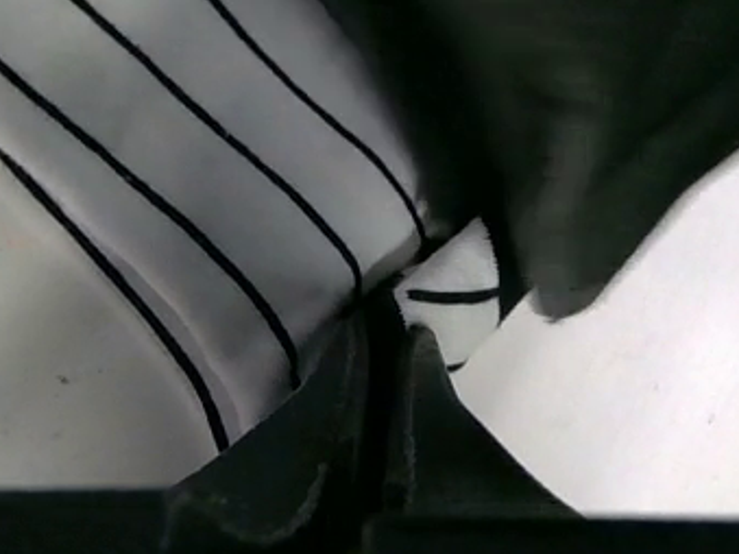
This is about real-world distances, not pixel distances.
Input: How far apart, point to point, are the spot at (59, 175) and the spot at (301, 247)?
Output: Best guess: 43 mm.
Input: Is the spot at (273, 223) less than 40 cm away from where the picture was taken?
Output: Yes
